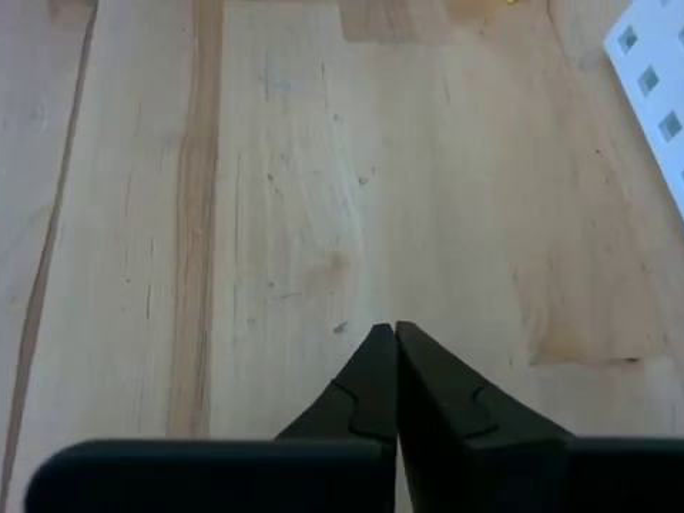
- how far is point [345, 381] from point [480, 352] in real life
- around 6.5 cm
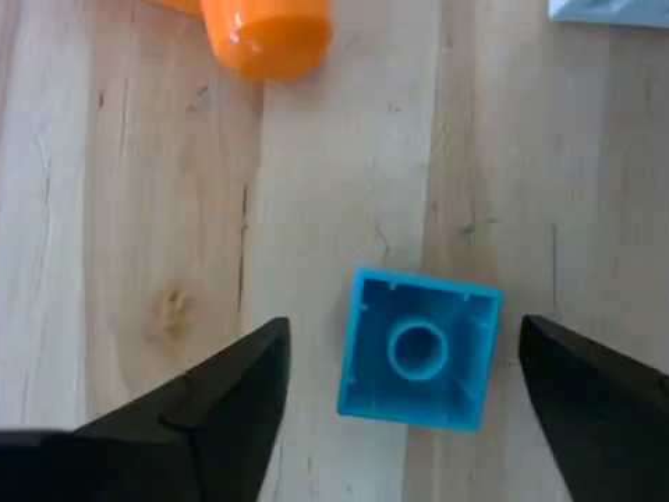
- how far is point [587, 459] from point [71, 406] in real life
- around 12.1 cm
